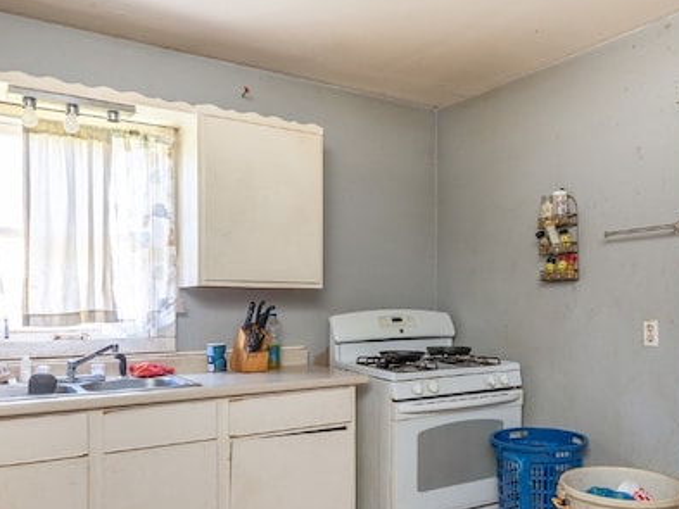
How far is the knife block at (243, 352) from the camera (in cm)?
299.0
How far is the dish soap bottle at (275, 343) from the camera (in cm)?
314.8
